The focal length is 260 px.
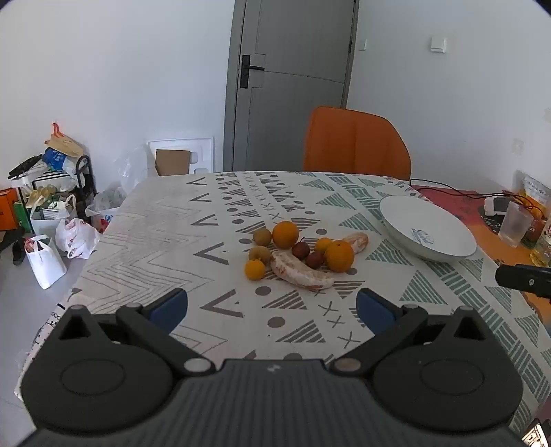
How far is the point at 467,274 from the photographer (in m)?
0.342

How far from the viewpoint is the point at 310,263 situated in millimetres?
326

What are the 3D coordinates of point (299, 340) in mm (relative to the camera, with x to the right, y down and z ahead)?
(26, 111, 237)

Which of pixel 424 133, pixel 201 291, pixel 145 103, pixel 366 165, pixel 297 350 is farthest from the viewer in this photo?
pixel 145 103

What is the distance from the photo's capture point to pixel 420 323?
7.6 centimetres

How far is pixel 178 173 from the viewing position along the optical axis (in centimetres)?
164.9

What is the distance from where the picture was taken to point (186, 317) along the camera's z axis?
24.3 cm

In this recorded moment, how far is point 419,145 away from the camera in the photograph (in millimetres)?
1120

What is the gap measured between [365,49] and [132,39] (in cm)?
156.6

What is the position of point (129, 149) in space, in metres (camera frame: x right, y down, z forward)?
(-0.996, -0.554, 1.516)

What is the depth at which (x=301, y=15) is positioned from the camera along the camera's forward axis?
1.287m

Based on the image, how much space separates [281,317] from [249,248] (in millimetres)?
120

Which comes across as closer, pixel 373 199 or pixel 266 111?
pixel 373 199

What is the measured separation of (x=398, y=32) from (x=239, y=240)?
155.9cm

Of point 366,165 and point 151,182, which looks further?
point 366,165

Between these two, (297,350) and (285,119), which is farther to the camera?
(285,119)

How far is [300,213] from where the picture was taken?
437mm

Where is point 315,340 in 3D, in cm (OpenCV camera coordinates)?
(4.2, 11.1, 23.7)

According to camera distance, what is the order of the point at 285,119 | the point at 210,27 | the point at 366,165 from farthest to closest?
the point at 285,119
the point at 210,27
the point at 366,165

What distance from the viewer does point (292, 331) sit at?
247 mm

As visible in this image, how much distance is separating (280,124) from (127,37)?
4.158ft

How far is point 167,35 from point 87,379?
1823 millimetres

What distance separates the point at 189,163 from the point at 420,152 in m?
1.433
